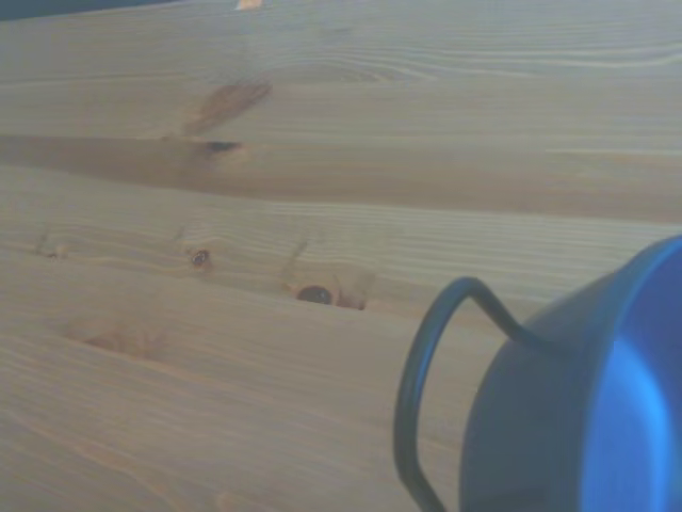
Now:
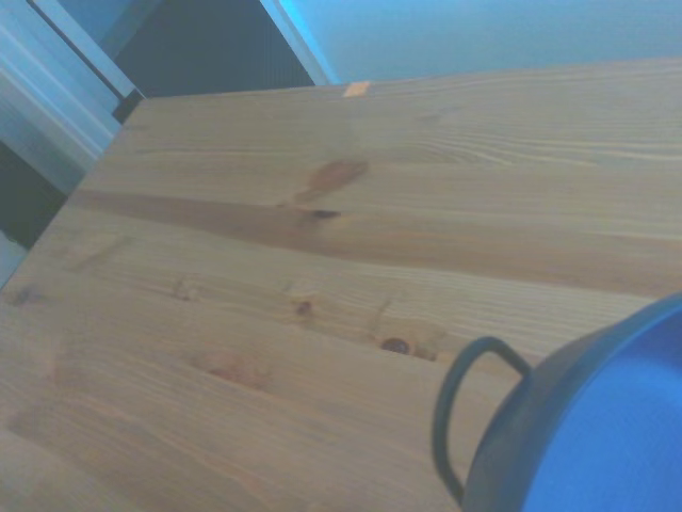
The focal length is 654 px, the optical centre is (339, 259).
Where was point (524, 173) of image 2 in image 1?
[455, 87]
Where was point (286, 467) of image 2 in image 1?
[187, 451]
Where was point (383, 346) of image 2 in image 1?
[299, 296]
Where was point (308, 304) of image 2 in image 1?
[206, 253]
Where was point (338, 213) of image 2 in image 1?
[237, 145]
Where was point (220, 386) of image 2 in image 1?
[99, 358]
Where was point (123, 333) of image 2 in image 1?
out of view
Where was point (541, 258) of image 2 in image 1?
[482, 183]
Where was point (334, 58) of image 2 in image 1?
out of view
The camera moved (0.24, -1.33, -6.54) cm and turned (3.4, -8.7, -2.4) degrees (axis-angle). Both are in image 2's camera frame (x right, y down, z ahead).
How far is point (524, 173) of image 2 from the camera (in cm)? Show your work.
Same point in image 1: (455, 87)
Lens distortion: small
Corrected for the turn = (455, 87) rotated by (-3.4, 8.7, 2.4) degrees = (565, 129)
Disparity in y = 129 − 173 = -44 px
Pixels from centre = 129 − 259 = -130 px
Depth = (focal length × move down − pixels from centre × move ahead) / disparity = (654 × (-1.33) − (-130) × (-6.54)) / (-44) = (-869.82 − 850.2) / (-44) = -1720.02 / (-44) = 39.1 cm
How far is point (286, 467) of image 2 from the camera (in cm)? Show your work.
Same point in image 1: (187, 451)
Lens distortion: small
Corrected for the turn = (187, 451) rotated by (-3.4, 8.7, 2.4) degrees = (278, 484)
Disparity in y = 484 − 467 = 17 px
Pixels from centre = 484 − 259 = 225 px
Depth = (focal length × move down − pixels from centre × move ahead) / disparity = (654 × (-1.33) − 225 × (-6.54)) / 17 = (-869.82 − (-1471.5)) / 17 = 601.68 / 17 = 35.4 cm
